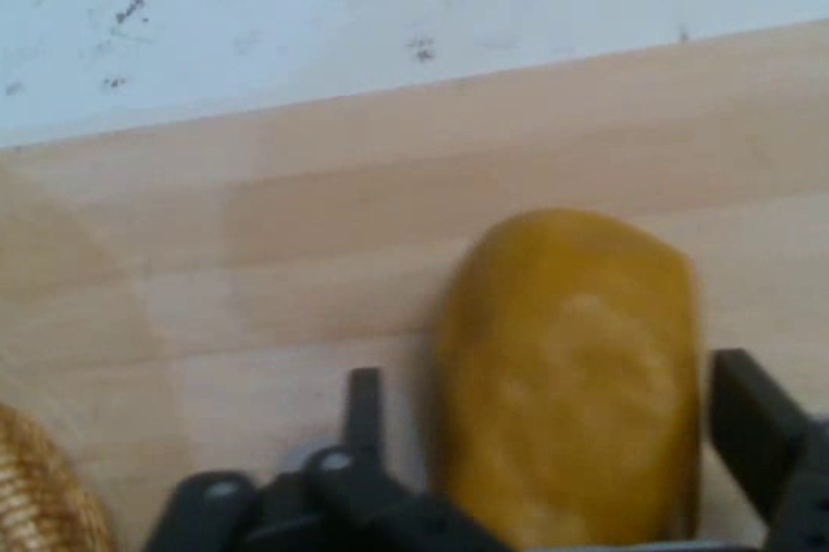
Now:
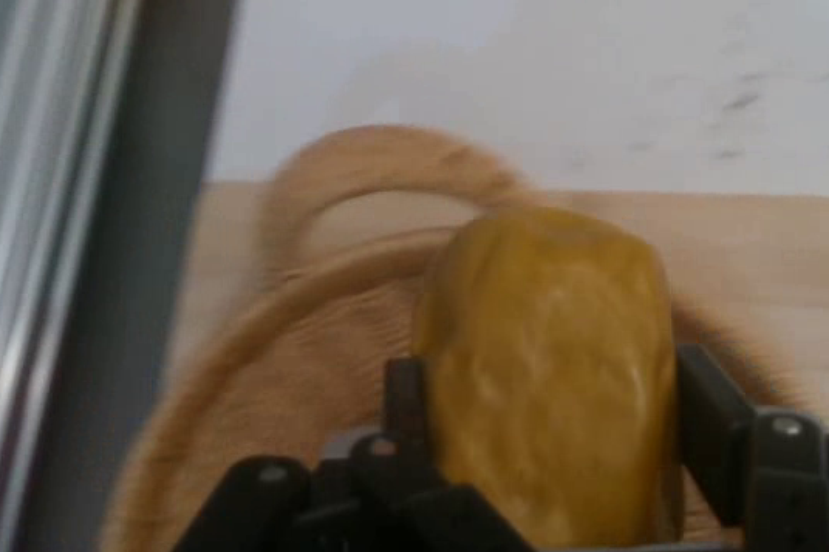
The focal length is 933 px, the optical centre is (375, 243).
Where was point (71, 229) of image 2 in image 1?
out of view
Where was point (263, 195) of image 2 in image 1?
out of view
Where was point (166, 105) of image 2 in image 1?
out of view
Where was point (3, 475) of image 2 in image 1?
out of view
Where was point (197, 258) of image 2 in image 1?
out of view
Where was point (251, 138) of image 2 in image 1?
out of view
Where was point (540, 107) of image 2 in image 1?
out of view
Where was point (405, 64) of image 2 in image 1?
out of view
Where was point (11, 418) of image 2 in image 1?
out of view
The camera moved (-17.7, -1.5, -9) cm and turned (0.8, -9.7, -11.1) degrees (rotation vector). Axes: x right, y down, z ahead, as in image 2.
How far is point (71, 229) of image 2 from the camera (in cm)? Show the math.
Same point in image 1: out of view, so can't triangulate
Depth by eye ≈ 39.4 cm
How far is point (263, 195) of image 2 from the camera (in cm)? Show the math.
Same point in image 1: out of view, so can't triangulate
Depth by eye ≈ 38.7 cm
